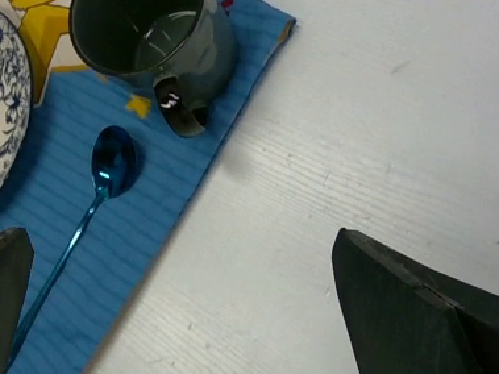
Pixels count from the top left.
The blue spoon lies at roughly 35.8 cm from the camera.
